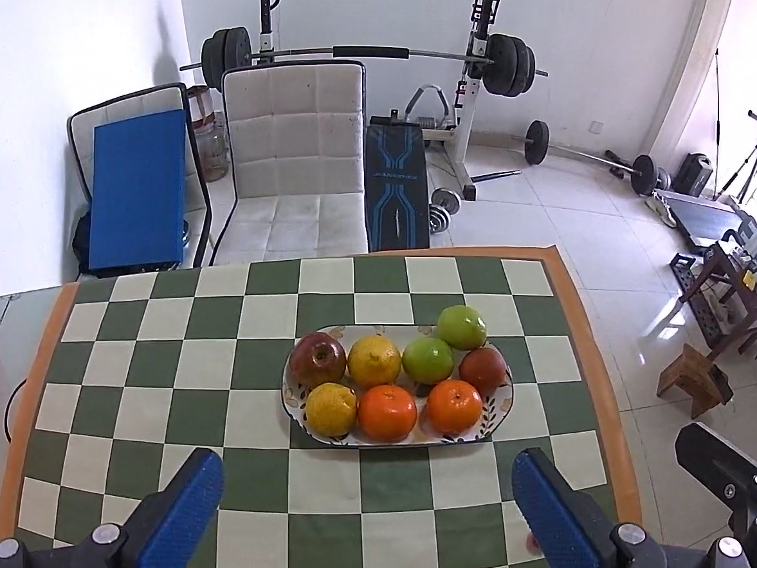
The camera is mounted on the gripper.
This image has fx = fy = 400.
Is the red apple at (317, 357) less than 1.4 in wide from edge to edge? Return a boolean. false
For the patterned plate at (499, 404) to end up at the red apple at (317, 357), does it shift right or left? left
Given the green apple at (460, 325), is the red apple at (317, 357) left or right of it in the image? left
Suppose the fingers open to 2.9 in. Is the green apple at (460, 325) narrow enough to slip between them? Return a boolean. true
